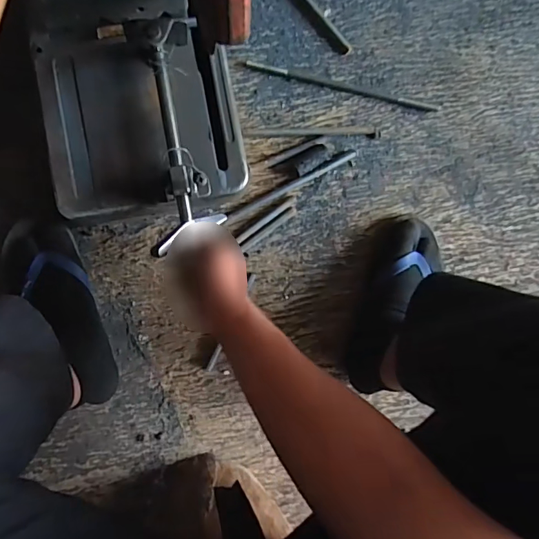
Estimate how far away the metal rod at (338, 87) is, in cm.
69.2
